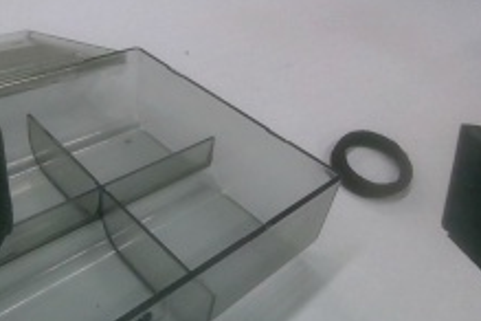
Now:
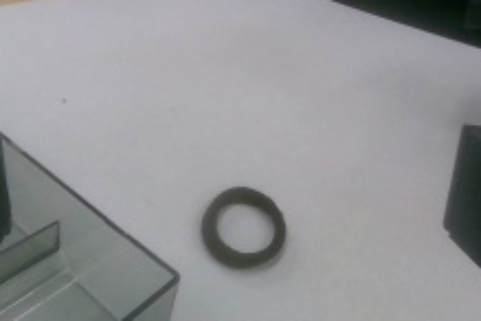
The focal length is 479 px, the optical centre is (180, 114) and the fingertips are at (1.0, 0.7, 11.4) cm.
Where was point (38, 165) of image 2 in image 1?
[194, 84]
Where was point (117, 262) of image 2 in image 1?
[273, 169]
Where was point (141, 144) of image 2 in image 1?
[264, 90]
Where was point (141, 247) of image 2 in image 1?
[302, 151]
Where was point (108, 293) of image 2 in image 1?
[258, 200]
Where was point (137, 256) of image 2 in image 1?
[298, 158]
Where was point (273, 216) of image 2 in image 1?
[397, 158]
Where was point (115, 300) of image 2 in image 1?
[265, 205]
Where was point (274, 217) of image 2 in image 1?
[397, 159]
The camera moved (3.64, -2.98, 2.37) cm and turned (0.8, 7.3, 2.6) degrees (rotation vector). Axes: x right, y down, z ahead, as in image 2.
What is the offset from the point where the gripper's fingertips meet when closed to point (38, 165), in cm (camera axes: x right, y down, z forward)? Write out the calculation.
In image 1: (194, 84)
Lens distortion: small
With the camera's turn undone = (194, 84) rotated by (-0.8, -7.3, -2.6) degrees = (132, 91)
Shift in x = 132 - 38 = 94 px
Pixels from centre = 132 - 180 = -48 px
Depth = (focal length * move right - pixels from centre * move ahead) / shift = (479 * 3.64 - (-48) * 2.37) / 94 = (1743.56 - (-113.76)) / 94 = 1857.32 / 94 = 19.8 cm
Right of the camera = (x - centre x) * depth / focal length = (38 - 180) * 19.8 / 479 = -5.9 cm
Down from the camera = (y - centre y) * depth / focal length = (165 - 114) * 19.8 / 479 = 2.1 cm
Offset = (right, down, depth) - fingertips = (-5.9, 2.1, 19.8) - (1.0, 0.7, 11.4) = (-6.9, 1.4, 8.4) cm
Between the fingers? no
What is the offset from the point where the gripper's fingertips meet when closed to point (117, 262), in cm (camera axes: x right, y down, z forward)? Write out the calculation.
In image 1: (273, 169)
Lens distortion: small
With the camera's turn undone = (273, 169) rotated by (-0.8, -7.3, -2.6) degrees = (213, 172)
Shift in x = 213 - 117 = 96 px
Pixels from centre = 213 - 180 = 33 px
Depth = (focal length * move right - pixels from centre * move ahead) / shift = (479 * 3.64 - 33 * 2.37) / 96 = (1743.56 - 78.21) / 96 = 1665.35 / 96 = 17.3 cm
Right of the camera = (x - centre x) * depth / focal length = (117 - 180) * 17.3 / 479 = -2.3 cm
Down from the camera = (y - centre y) * depth / focal length = (262 - 114) * 17.3 / 479 = 5.3 cm
Offset = (right, down, depth) - fingertips = (-2.3, 5.3, 17.3) - (1.0, 0.7, 11.4) = (-3.3, 4.6, 5.9) cm
Between the fingers? no
